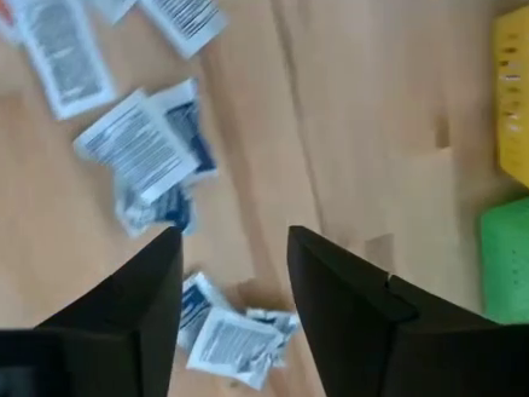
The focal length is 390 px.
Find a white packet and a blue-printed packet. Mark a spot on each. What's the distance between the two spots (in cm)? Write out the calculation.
White packet: pixel (52, 21), depth ≈ 18.4 cm
Blue-printed packet: pixel (175, 102), depth ≈ 20.3 cm
Offset across the image ≈ 6.6 cm
Depth offset = 20.3 - 18.4 = 1.9 cm
Straight-line distance = sqrt(offset across the image^2 + depth offset^2) = sqrt(6.6^2 + 1.9^2) = 6.9 cm
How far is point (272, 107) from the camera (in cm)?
21.1
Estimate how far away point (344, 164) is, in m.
0.227
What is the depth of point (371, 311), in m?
0.064
